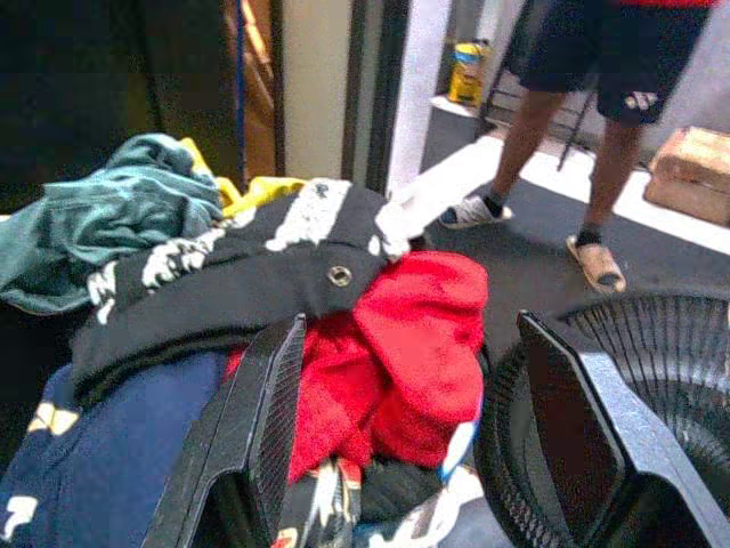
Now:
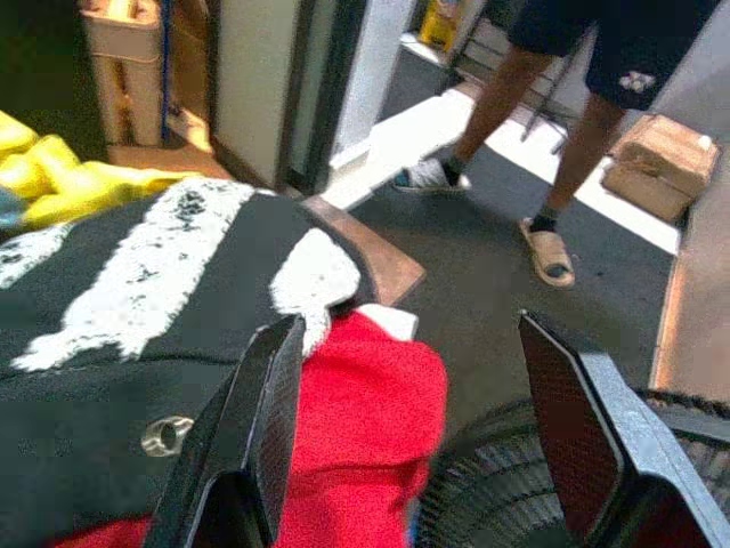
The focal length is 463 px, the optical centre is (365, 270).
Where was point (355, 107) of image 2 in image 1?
[400, 160]
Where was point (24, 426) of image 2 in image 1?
[274, 270]
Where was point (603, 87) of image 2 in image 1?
[614, 110]
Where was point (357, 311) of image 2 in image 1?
[427, 247]
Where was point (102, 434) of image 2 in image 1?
[309, 272]
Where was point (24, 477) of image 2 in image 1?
[279, 290]
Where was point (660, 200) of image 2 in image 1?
[708, 205]
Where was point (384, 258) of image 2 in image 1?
hidden
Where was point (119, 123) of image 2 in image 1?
hidden
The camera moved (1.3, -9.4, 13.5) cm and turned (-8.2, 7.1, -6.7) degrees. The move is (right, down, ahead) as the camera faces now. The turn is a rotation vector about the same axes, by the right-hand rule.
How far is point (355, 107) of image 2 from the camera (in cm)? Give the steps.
In image 1: (400, 160)
Lens distortion: small
With the camera's turn undone = (400, 160) rotated by (8.2, -7.1, 6.7) degrees = (360, 89)
Shift in y = 89 − 107 = -18 px
Pixels from centre = 89 − 270 = -181 px
Depth = (focal length × move down − pixels from centre × move ahead) / shift = (463 × (-9.4) − (-181) × 13.5) / (-18) = (-4352.2 − (-2443.5)) / (-18) = -1908.7 / (-18) = 106.0 cm
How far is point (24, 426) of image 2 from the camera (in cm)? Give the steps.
In image 1: (274, 270)
Lens distortion: small
With the camera's turn undone = (274, 270) rotated by (8.2, -7.1, 6.7) degrees = (216, 188)
Shift in y = 188 − 426 = -238 px
Pixels from centre = 188 − 270 = -82 px
Depth = (focal length × move down − pixels from centre × move ahead) / shift = (463 × (-9.4) − (-82) × 13.5) / (-238) = (-4352.2 − (-1107)) / (-238) = -3245.2 / (-238) = 13.6 cm
